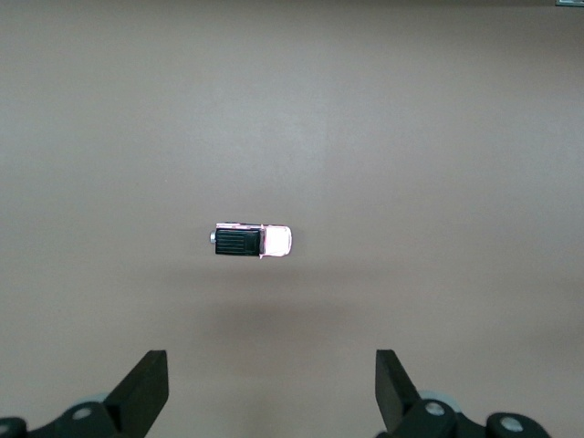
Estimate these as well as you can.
How far into the scene is the surface at (x=458, y=177), counting from the camera? (in centimeters)
61.7 centimetres

What's the camera's distance to the surface at (x=413, y=249)? (in centimeters)
62.7 centimetres

How much distance separates the camera from the surface at (x=417, y=70)? (in centimeters)
59.7 centimetres

What's the depth to the surface at (x=123, y=325)? (in centimeters)
62.1 centimetres

In this picture, how far from the camera is the surface at (x=454, y=319)? (in centimeters)
64.1 centimetres

Taking 100 centimetres as the threshold, is the surface at (x=379, y=24) beyond it from the camera? True or false?
False

